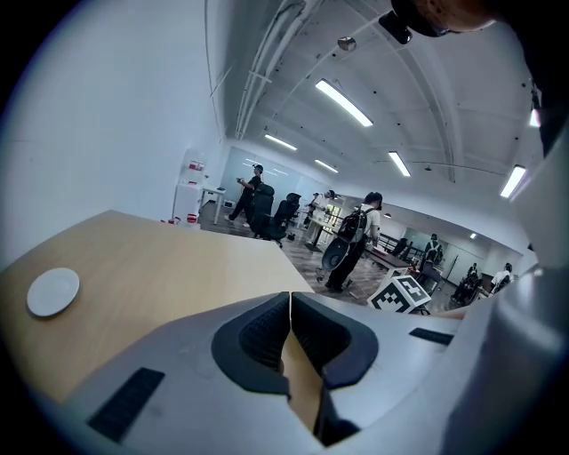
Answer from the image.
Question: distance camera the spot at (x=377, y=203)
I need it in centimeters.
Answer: 148.6 centimeters

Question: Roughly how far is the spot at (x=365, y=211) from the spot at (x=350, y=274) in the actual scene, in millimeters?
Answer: 1635 millimeters

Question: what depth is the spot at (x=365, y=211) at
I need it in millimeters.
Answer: 1456 millimeters

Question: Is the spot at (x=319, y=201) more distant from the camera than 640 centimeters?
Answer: nope

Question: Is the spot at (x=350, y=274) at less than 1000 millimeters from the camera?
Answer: nope

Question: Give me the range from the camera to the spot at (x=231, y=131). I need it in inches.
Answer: 150.3 inches

